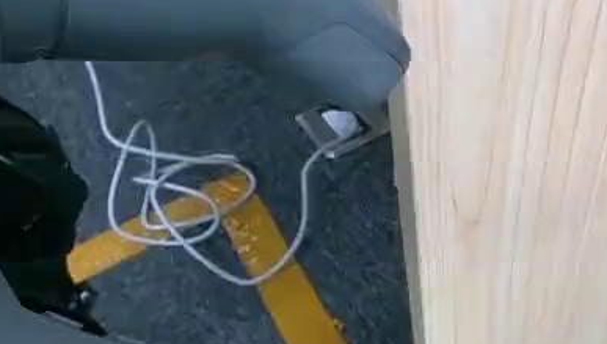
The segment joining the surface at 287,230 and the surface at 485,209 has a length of 23.4 inches.
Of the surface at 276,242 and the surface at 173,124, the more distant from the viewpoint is the surface at 173,124.
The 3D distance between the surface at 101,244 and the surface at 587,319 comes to 25.4 inches.
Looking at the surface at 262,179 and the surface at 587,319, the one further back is the surface at 262,179.
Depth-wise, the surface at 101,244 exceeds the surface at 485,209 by 23.8 inches.
